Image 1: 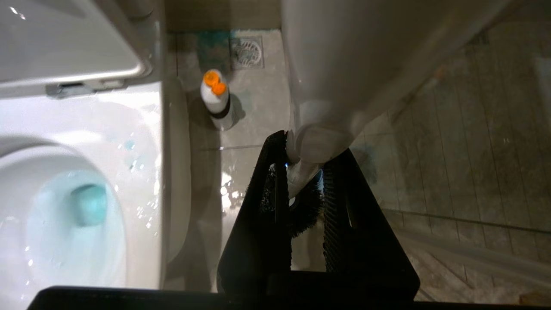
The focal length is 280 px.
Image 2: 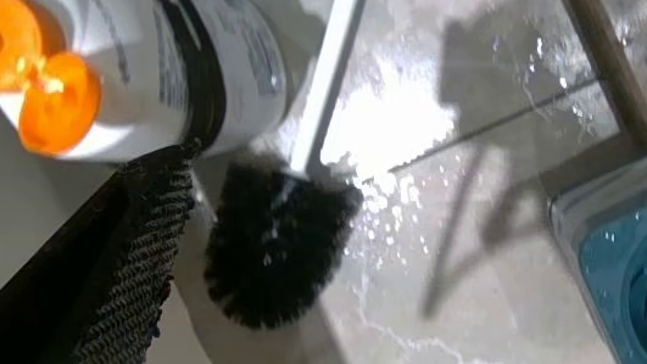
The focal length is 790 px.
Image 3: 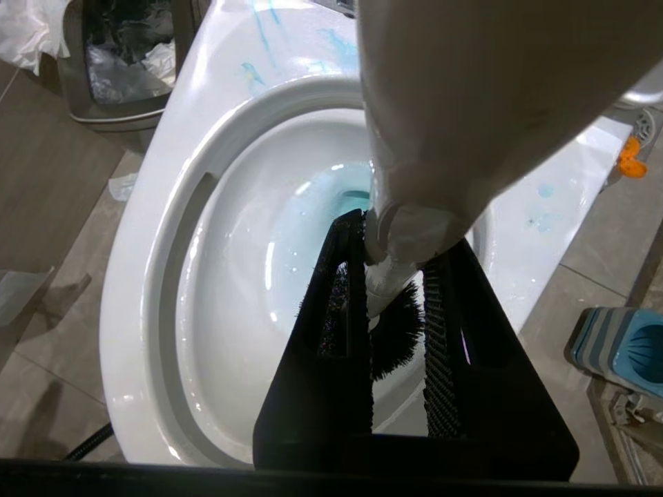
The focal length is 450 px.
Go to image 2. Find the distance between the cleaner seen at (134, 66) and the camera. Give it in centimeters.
28.9 centimeters
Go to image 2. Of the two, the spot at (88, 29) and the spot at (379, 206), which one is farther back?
the spot at (379, 206)
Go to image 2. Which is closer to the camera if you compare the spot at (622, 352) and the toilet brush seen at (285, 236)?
the spot at (622, 352)
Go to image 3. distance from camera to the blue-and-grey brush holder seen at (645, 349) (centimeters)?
60.5 centimeters
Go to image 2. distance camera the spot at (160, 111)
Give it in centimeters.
30.7 centimeters
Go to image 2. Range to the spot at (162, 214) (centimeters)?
11.4 centimeters
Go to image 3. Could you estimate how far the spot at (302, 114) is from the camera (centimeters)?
47.9 centimeters
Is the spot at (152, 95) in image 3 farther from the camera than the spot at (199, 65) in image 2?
yes
